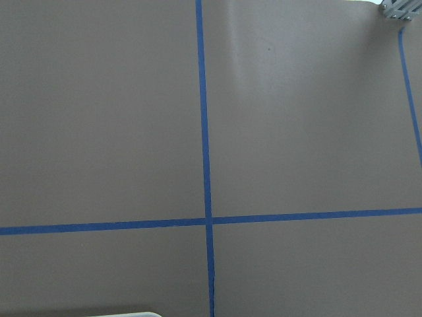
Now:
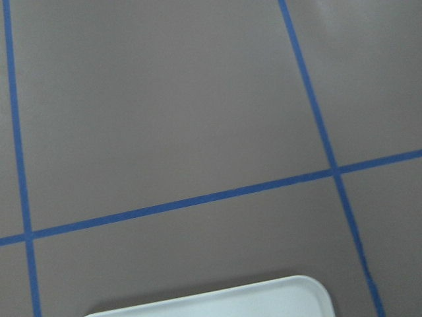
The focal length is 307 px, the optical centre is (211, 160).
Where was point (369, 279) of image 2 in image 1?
out of view
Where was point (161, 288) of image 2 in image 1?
out of view
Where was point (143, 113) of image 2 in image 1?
out of view
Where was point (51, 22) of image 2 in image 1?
out of view
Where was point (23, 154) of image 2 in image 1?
out of view
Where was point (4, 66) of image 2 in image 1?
out of view
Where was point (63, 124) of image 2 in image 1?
out of view
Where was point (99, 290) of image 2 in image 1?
out of view
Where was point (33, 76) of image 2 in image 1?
out of view
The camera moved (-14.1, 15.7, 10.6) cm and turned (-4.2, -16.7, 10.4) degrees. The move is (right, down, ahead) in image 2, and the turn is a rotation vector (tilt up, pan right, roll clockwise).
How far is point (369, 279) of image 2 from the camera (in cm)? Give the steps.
Same point in image 1: out of view, so can't triangulate
Estimated depth: about 30.9 cm
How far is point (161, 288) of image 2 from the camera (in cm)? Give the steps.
Same point in image 1: out of view, so can't triangulate
Estimated depth: about 33.0 cm
